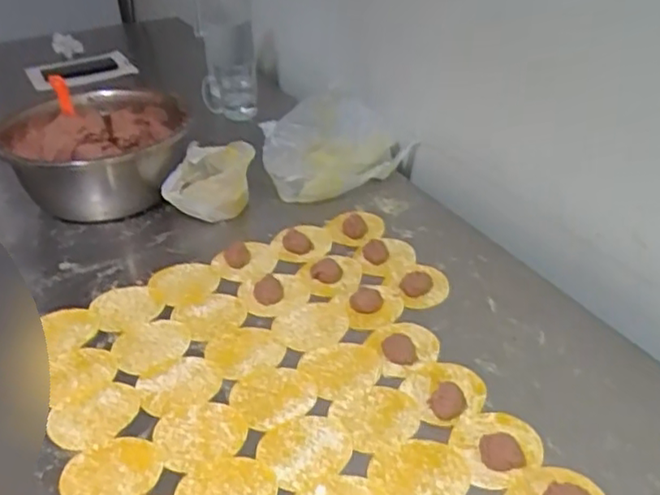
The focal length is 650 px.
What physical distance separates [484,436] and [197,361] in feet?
1.01

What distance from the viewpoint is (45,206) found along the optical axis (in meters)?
0.96

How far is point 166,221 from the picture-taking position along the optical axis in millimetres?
944

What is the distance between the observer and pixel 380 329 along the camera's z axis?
74.0cm

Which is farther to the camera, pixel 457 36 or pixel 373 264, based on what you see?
pixel 373 264

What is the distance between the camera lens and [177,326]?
759 millimetres

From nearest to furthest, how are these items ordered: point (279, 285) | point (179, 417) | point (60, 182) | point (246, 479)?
point (246, 479), point (179, 417), point (279, 285), point (60, 182)

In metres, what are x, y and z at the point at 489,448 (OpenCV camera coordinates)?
(0.146, 0.184, 0.596)

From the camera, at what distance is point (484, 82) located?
781 millimetres

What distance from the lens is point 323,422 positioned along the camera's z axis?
63.7 centimetres

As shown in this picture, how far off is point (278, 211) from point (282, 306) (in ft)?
0.91

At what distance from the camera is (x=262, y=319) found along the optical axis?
2.495 feet

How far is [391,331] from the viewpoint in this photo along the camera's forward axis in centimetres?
73.4

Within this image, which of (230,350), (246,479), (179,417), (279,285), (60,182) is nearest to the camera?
(246,479)

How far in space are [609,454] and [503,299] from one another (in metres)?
0.23

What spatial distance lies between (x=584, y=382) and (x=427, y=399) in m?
0.17

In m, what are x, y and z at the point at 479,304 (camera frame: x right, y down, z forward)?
(0.177, 0.068, 0.770)

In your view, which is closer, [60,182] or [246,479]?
[246,479]

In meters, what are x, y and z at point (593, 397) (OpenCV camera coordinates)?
(0.264, 0.150, 0.652)

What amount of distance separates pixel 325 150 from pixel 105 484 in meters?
0.60

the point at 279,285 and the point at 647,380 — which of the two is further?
the point at 279,285

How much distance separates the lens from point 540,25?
600 millimetres

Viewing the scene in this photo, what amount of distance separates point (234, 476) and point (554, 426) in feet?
1.02
